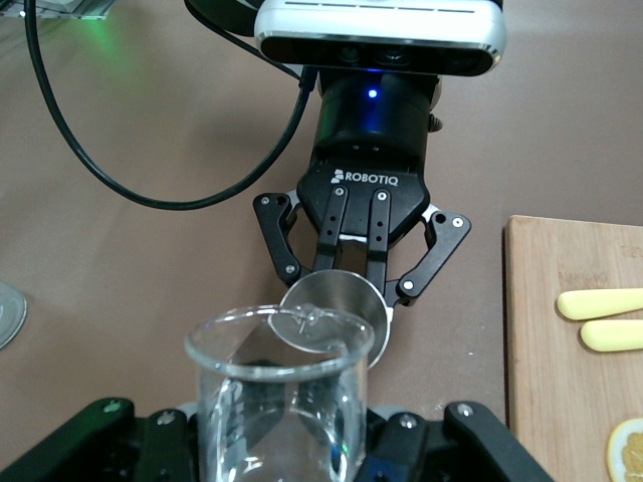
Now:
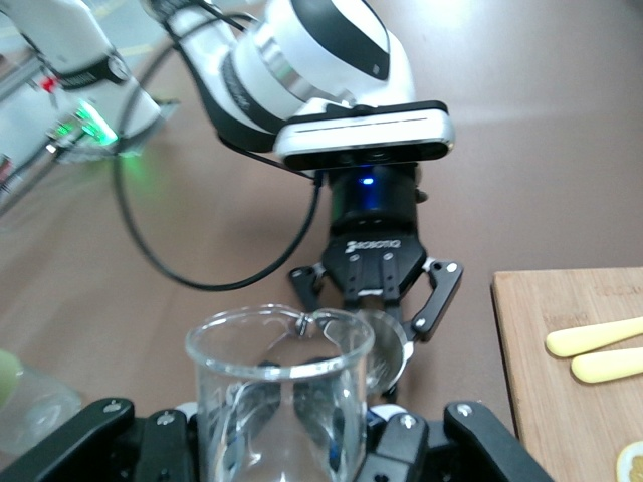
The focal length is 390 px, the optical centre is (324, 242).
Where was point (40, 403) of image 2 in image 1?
out of view
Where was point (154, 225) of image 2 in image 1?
[119, 110]
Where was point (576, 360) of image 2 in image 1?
[586, 326]
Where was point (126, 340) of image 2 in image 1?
[81, 242]
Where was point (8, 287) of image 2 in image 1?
out of view
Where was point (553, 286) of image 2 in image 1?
[575, 239]
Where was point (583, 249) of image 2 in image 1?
[613, 200]
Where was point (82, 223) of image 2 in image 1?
[32, 96]
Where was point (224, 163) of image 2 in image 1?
[208, 43]
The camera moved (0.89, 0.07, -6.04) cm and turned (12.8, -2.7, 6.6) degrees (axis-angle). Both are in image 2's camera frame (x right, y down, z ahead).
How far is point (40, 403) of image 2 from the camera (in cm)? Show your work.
Same point in image 1: out of view, so can't triangulate
Estimated depth ~ 37.2 cm
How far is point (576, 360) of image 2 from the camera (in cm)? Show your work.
Same point in image 1: (586, 326)
Lens distortion: small
With the camera's turn undone = (586, 326) rotated by (-12.8, 2.7, -6.6) degrees = (648, 392)
Disparity in x = 648 - 576 = 72 px
Pixels from centre = 648 - 324 = 324 px
Depth = (focal length * move right - pixels from centre * move ahead) / disparity = (390 * 0.89 - 324 * (-6.04)) / 72 = (347.1 - (-1956.96)) / 72 = 2304.06 / 72 = 32.0 cm
